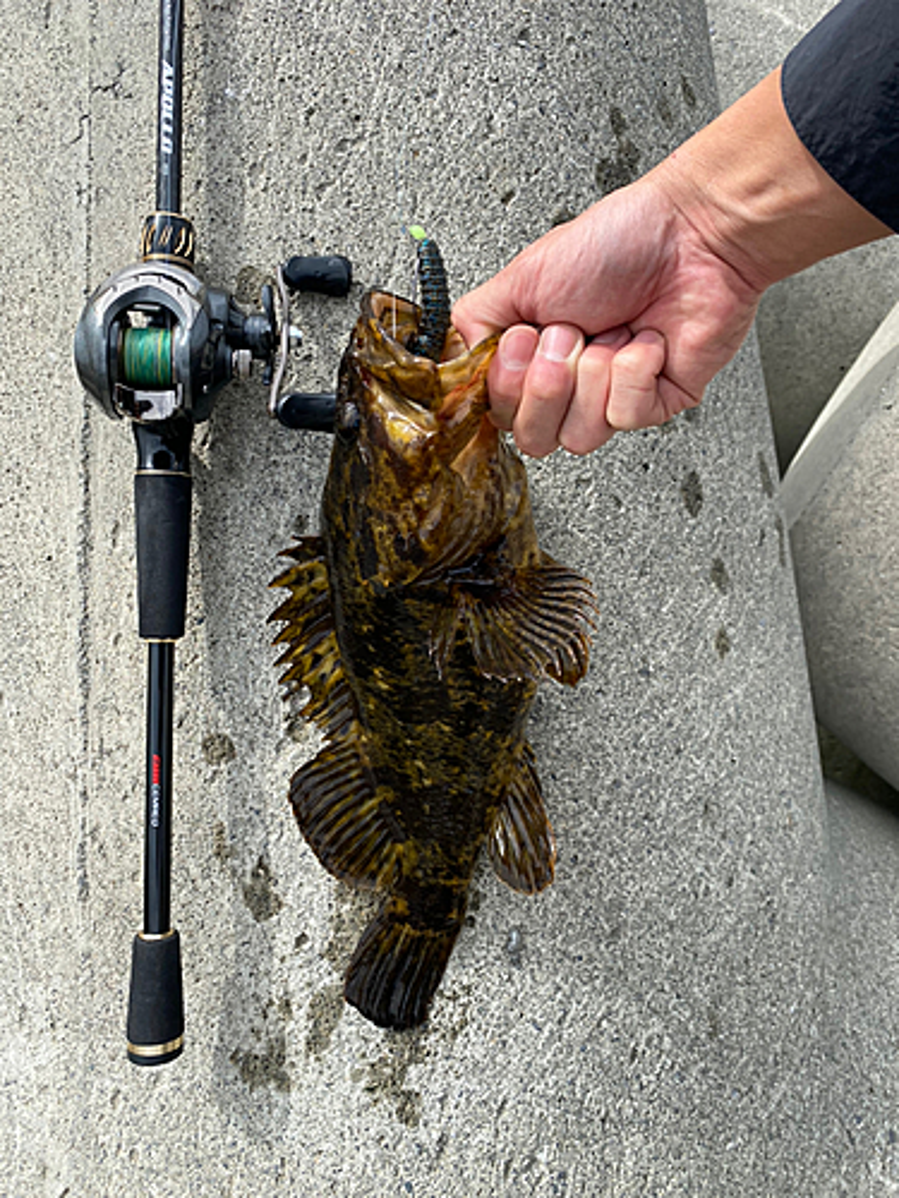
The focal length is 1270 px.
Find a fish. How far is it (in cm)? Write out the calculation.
Location: (423, 657)
Endpoints: (415, 305), (415, 1024)
Size in pixels = 1024 − 305 = 719 px
True size ≈ 28.2 cm
Depth = focal length × true size / size in pixels = 1270 × 28.2 / 719 = 49.8 cm
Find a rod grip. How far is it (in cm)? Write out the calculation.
Location: (161, 552)
Endpoints: (161, 473), (161, 638)
Size in pixels = 638 − 473 = 165 px
True size ≈ 6.9 cm
Depth = focal length × true size / size in pixels = 1270 × 6.9 / 165 = 53.1 cm
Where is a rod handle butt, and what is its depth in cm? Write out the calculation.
Location: (157, 1000)
Endpoints: (154, 1062), (159, 938)
Size in pixels = √((159 − 154)² + (1062 − 938)²) = 124 px
True size ≈ 5.1 cm
Depth = focal length × true size / size in pixels = 1270 × 5.1 / 124 = 52.2 cm
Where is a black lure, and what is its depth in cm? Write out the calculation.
Location: (432, 303)
Endpoints: (430, 238), (432, 360)
Size in pixels = √((432 − 430)² + (360 − 238)²) = 122 px
True size ≈ 4.3 cm
Depth = focal length × true size / size in pixels = 1270 × 4.3 / 122 = 44.8 cm
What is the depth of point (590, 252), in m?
0.47
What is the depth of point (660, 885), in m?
0.58
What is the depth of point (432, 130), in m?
0.56
